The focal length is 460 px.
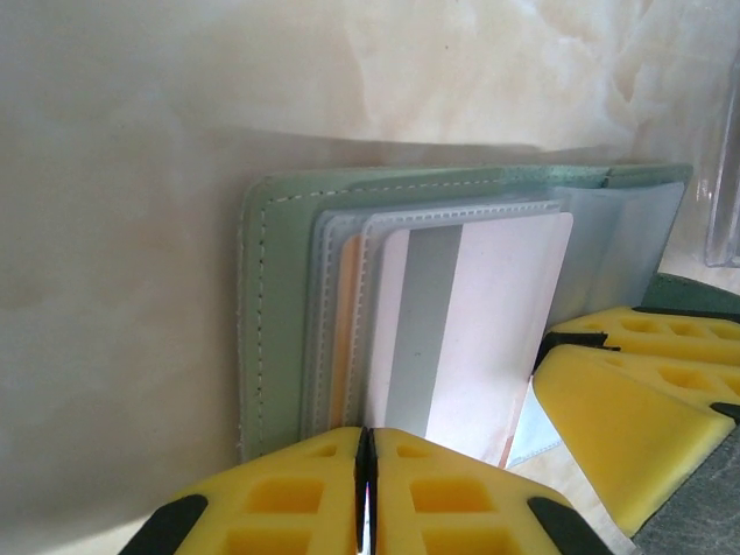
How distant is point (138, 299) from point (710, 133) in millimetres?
198

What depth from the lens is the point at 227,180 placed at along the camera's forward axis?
0.069 m

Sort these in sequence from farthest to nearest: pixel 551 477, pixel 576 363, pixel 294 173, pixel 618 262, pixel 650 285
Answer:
pixel 551 477
pixel 650 285
pixel 618 262
pixel 576 363
pixel 294 173

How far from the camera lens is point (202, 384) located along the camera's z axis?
7.9cm

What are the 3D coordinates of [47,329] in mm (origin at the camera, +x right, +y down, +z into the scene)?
(-44, 7, 61)

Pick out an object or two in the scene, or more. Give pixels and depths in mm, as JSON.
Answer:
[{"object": "pinkish credit card", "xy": [487, 325], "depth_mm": 105}]

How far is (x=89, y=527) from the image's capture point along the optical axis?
0.076 metres

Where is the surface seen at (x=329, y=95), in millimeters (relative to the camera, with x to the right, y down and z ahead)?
(-7, -29, 73)

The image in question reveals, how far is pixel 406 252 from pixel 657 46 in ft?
0.340

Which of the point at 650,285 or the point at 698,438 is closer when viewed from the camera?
the point at 698,438

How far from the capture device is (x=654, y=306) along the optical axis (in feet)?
0.524

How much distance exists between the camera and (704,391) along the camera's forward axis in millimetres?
100

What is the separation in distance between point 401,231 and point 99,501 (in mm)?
68

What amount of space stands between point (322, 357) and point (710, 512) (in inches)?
3.45

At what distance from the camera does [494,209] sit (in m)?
0.092

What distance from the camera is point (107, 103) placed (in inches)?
2.20

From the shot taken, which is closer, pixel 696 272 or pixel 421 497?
pixel 421 497

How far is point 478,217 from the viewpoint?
0.294 feet
